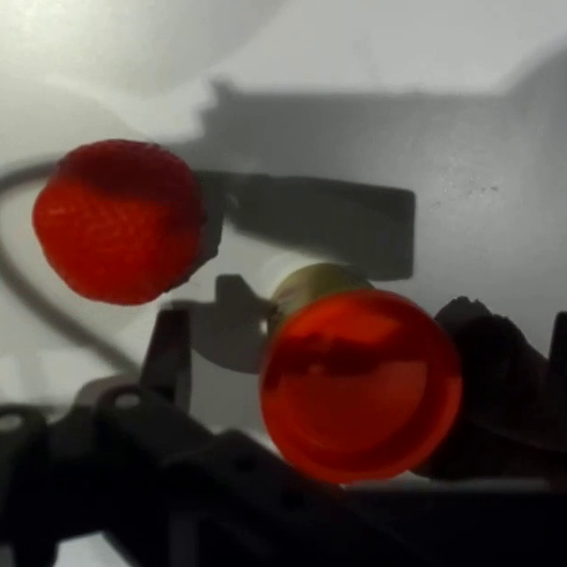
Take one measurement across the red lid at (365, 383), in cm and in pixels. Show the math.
Physical size: about 5.1 cm
Endpoints: (259, 399), (460, 370)
Size in pixels = sqrt((460 - 259)^2 + (399 - 370)^2) = 203 px
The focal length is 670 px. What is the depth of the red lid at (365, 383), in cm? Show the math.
Distance = focal length * physical size / size in pixels = 670 * 5.1 / 203 = 16.8 cm
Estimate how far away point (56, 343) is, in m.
0.22
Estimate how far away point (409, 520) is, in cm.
8.9
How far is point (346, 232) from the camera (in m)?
0.21
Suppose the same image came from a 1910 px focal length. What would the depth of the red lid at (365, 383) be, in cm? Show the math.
Distance = focal length * physical size / size in pixels = 1910 * 5.1 / 203 = 48.0 cm
